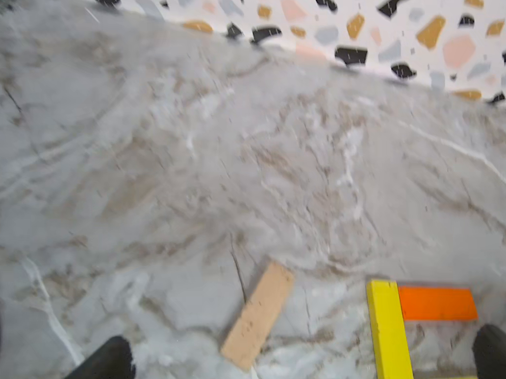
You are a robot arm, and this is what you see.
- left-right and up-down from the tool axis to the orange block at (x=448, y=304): 16.5cm right and 19.0cm down
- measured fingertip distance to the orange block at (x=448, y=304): 31.2cm
